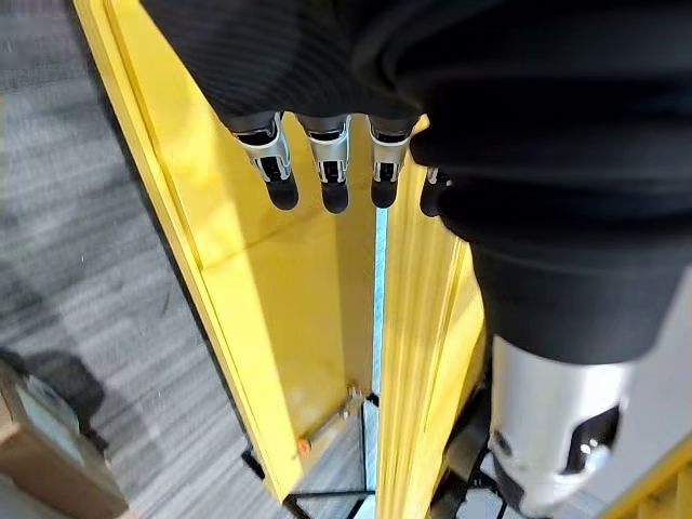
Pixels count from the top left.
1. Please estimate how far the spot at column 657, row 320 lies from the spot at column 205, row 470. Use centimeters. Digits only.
121.6
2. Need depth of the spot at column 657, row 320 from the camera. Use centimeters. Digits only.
6.1
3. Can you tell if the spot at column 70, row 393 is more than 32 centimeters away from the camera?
yes
